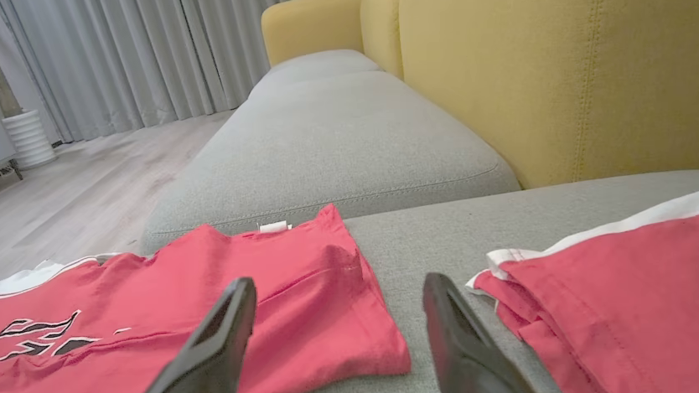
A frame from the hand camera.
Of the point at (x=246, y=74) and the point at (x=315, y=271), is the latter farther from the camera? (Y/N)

N

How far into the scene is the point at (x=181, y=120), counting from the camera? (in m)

3.52 meters

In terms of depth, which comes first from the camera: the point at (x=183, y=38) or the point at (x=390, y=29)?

the point at (x=390, y=29)

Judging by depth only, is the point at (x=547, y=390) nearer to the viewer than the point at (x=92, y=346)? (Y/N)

Y

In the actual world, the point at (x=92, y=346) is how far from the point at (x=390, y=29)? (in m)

1.53 meters

